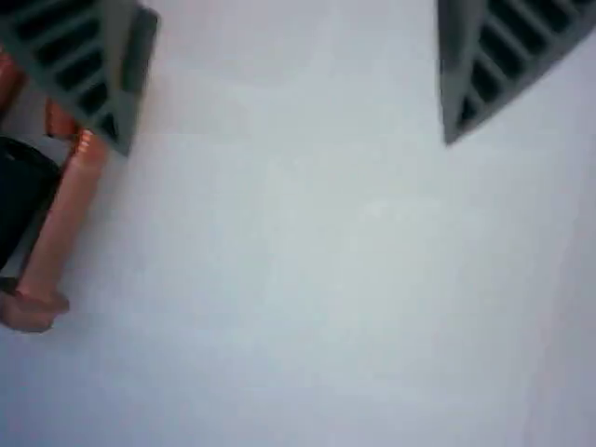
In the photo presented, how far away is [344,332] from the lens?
7.24 inches

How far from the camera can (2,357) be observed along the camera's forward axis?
0.174 m

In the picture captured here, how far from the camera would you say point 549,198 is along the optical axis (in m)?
0.194

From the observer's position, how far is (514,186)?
0.195 meters

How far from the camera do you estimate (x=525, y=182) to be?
195 mm

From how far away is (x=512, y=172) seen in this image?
19.5 centimetres

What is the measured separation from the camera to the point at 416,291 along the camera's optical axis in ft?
0.614

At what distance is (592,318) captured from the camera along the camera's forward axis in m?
0.190

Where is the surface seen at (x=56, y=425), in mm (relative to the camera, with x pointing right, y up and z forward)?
(-100, -83, 174)

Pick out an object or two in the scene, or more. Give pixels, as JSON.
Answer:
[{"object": "sleeve", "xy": [13, 205]}]

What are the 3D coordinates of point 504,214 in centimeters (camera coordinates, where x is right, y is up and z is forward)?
(9.6, 0.4, 19.6)
